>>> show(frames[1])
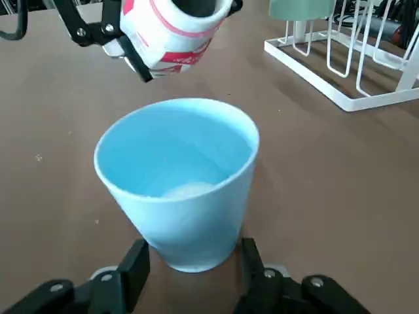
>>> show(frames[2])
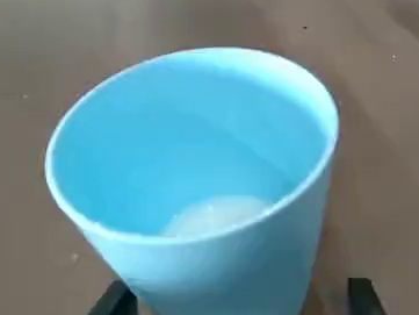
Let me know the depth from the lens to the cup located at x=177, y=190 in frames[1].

17.7cm.

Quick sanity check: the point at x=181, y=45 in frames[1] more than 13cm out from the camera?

Yes.

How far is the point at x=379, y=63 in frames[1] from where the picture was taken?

35.1cm.

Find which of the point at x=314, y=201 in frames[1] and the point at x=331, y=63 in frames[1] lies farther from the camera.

The point at x=331, y=63 in frames[1].

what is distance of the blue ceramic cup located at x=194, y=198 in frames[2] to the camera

17.5cm.

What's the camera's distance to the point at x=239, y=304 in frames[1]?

8.0cm.

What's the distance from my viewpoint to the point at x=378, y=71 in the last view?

26.3cm.

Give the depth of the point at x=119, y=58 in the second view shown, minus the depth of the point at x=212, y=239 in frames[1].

19.8cm.

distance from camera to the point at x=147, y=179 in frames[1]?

15.8cm.

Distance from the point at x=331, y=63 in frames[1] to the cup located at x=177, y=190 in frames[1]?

32.1cm.

